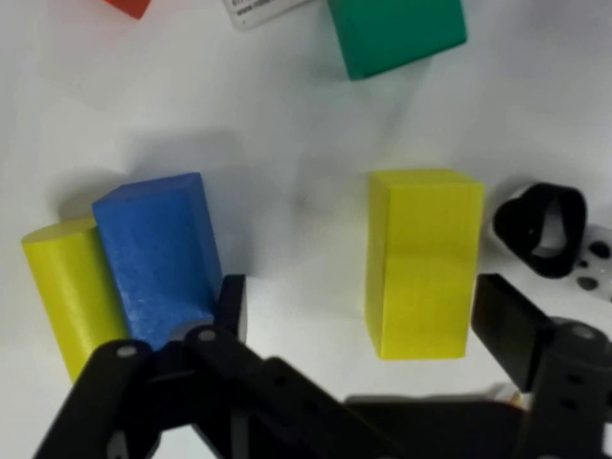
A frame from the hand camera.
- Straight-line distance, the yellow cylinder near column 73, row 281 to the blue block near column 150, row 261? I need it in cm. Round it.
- 3 cm
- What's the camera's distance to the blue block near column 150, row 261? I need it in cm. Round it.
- 14 cm
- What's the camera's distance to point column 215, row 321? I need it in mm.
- 125 mm
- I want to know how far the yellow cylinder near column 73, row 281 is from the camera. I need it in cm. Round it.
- 14 cm
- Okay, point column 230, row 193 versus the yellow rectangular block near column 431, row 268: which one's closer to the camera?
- the yellow rectangular block near column 431, row 268
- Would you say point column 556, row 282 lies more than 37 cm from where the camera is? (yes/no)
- no
